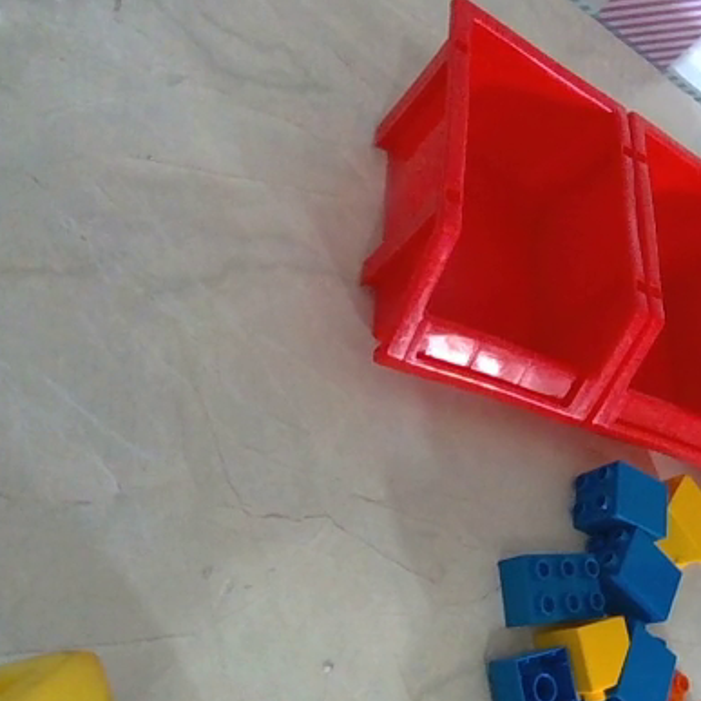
To push the blue cube at (640, 578) toward the blue block at (531, 687), should I put my hand on the left or right side of the blue cube at (640, 578), as seen from the camera? -> right
If a cover slid in from the right edge of the image, would the blue cube at (640, 578) be hidden before or after the blue block at (531, 687)? -> before
A crop window starts centred on the image; to bring it closer to the blue brick at (616, 493), should it slide right or left? -> right
